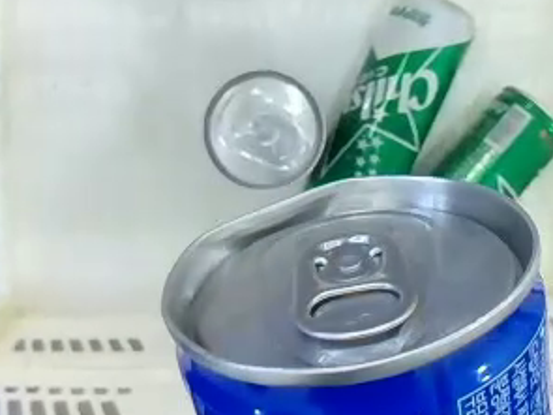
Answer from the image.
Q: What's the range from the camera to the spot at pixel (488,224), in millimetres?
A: 104 millimetres
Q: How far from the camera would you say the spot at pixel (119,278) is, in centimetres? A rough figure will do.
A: 42 centimetres
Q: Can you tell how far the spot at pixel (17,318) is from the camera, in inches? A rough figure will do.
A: 16 inches
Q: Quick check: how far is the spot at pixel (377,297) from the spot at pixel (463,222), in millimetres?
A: 23 millimetres
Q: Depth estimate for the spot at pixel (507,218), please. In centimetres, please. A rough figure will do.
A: 10 centimetres
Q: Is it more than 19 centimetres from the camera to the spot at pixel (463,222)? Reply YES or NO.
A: NO
